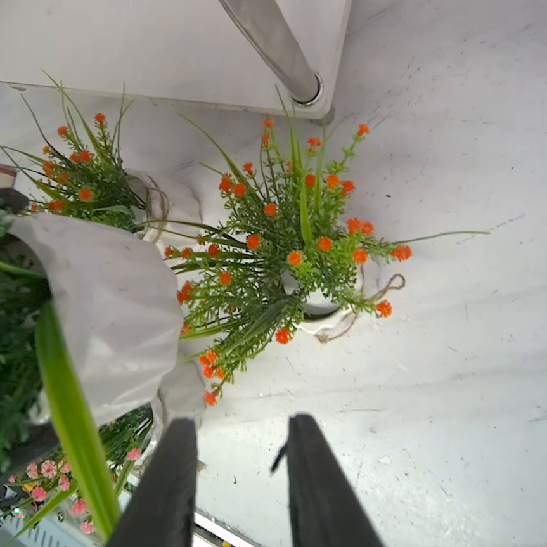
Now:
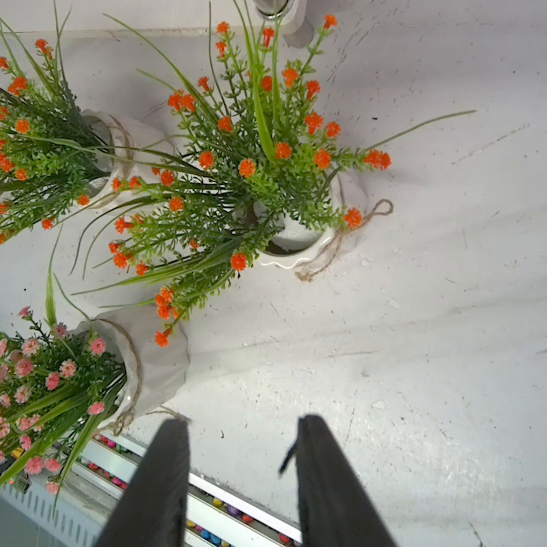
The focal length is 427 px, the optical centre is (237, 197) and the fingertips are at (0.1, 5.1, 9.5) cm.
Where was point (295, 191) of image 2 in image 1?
[329, 274]
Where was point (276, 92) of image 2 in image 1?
[317, 190]
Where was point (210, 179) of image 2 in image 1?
[249, 251]
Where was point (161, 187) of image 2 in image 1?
[206, 257]
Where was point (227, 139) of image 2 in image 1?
[270, 223]
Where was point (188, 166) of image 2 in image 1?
[229, 238]
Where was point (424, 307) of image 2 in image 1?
[429, 371]
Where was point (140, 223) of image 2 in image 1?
[191, 292]
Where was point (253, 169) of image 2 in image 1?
[300, 260]
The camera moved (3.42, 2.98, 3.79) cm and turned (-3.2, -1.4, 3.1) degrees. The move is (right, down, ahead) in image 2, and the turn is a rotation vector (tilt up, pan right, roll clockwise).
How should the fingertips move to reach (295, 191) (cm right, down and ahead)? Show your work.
Match in image 1: (329, 274)
Lens distortion: small, but non-square pixels can throw off triangulation
Depth ~ 22.2 cm
Right of the camera = (x - centre x) * depth / focal length = (295 - 237) * 22.2 / 427 = 3.0 cm
Down from the camera = (y - centre y) * depth / focal length = (191 - 197) * 22.2 / 427 = -0.3 cm
From the fingertips = (right, down, depth) - fingertips = (3.0, -0.3, 22.2) - (0.1, 5.1, 9.5) = (2.9, -5.4, 12.7) cm
Between the fingers? no
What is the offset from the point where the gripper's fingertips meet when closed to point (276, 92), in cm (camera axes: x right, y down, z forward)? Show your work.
Match in image 1: (317, 190)
Lens distortion: small, but non-square pixels can throw off triangulation
Depth ~ 22.2 cm
Right of the camera ~ 2.0 cm
Down from the camera ~ -5.1 cm
From the fingertips = (right, down, depth) - fingertips = (2.0, -5.1, 22.2) - (0.1, 5.1, 9.5) = (1.9, -10.2, 12.7) cm
Between the fingers? no
